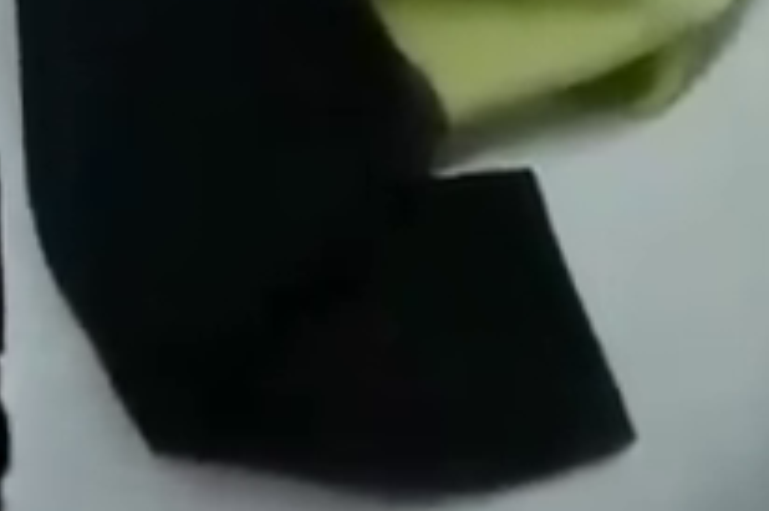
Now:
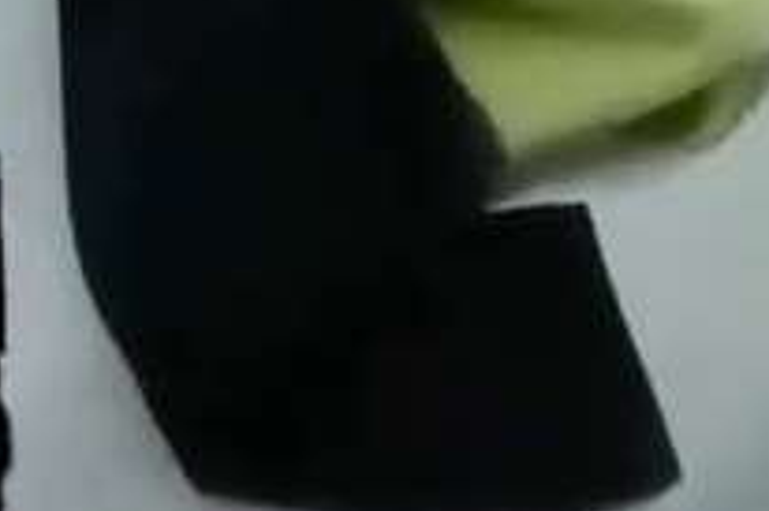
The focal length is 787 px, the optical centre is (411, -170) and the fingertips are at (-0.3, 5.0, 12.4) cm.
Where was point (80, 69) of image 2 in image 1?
[36, 52]
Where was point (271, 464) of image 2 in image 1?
[227, 429]
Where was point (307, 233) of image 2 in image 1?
[254, 200]
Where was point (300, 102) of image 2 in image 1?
[245, 74]
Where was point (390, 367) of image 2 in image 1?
[339, 330]
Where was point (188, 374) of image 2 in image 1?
[145, 345]
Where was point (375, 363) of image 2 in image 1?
[324, 326]
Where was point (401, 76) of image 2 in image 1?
[344, 48]
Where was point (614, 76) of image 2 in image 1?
[556, 43]
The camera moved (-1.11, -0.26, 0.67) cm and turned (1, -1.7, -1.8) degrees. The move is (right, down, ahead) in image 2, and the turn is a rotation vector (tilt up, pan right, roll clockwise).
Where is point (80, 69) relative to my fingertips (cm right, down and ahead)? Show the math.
In image 1: (36, 52)
Lens distortion: too large to triangulate
Depth by eye ≈ 18.5 cm
Right of the camera ≈ -8.6 cm
Down from the camera ≈ 6.2 cm
Offset = (right, down, depth) - fingertips = (-8.6, 6.2, 18.5) - (-0.3, 5.0, 12.4) = (-8.3, 1.2, 6.1) cm
Between the fingers? no
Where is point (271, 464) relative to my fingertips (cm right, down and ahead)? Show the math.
In image 1: (227, 429)
Lens distortion: too large to triangulate
Depth by eye ≈ 12.3 cm
Right of the camera ≈ -2.9 cm
Down from the camera ≈ 13.3 cm
Offset = (right, down, depth) - fingertips = (-2.9, 13.3, 12.3) - (-0.3, 5.0, 12.4) = (-2.6, 8.3, -0.1) cm
Between the fingers? no
